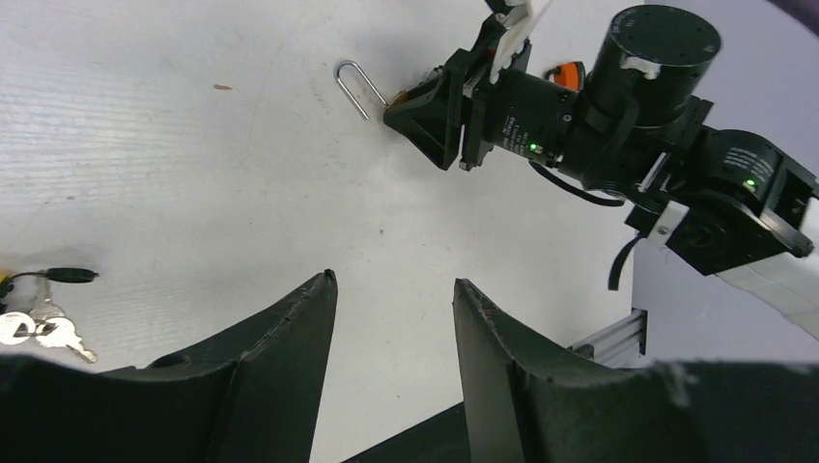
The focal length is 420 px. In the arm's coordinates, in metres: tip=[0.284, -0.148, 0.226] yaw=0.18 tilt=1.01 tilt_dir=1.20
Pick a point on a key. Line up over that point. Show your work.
Key: at (58, 338)
Where the gripper would land: (217, 239)
Error right in the picture ≈ -0.097 m
Error up in the picture ≈ -0.059 m
Picture right, in the arm's axes = (cos(yaw), sin(yaw)) = (cos(0.18), sin(0.18)) = (0.984, 0.179)
Picture up, in the arm's axes = (-sin(yaw), cos(yaw)) = (-0.179, 0.984)
Move = error right · picture right + error up · picture up = -0.097 · (0.984, 0.179) + (-0.059) · (-0.179, 0.984) = (-0.085, -0.075) m
Target = tip + move = (0.284, -0.148) + (-0.085, -0.075) = (0.199, -0.223) m
Distance to move = √((-0.085)² + (-0.075)²) = 0.113 m
Lined up to begin with (within 0.02 m)? 0.113 ≥ 0.02, so no
